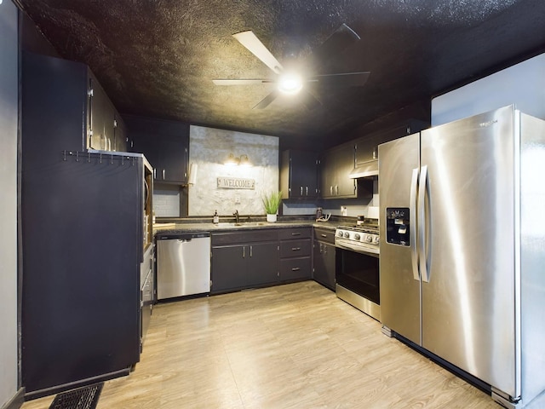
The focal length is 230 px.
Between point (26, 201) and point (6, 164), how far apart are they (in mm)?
257

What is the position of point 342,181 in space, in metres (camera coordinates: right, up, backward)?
(1.15, 0.38, -3.72)

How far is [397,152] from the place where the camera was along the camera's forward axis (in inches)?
81.1

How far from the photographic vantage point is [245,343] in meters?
2.07

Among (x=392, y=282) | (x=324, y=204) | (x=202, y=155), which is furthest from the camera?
(x=324, y=204)

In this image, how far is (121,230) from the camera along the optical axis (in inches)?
66.4

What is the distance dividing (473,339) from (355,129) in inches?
125

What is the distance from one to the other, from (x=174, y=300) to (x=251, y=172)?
2.32m

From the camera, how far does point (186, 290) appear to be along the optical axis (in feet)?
9.70

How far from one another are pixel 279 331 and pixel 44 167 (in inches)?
91.6

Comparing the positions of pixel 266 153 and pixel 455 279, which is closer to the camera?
pixel 455 279

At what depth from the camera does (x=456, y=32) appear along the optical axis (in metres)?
1.66

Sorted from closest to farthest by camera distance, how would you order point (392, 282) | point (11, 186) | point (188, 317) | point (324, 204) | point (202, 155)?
point (11, 186)
point (392, 282)
point (188, 317)
point (202, 155)
point (324, 204)

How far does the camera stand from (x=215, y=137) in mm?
3801

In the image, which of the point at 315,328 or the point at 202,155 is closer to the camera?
the point at 315,328

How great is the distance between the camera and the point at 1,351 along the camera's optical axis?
1.29 meters

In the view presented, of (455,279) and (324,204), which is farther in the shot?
(324,204)

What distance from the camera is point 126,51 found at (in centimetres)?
188

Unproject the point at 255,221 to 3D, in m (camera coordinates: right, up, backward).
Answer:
(-0.31, -0.31, -4.02)

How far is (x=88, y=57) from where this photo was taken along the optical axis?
1.96 metres

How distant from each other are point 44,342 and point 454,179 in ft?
9.89

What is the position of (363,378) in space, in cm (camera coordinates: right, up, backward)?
(66, -127, -166)

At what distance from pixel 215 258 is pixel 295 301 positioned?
1214mm
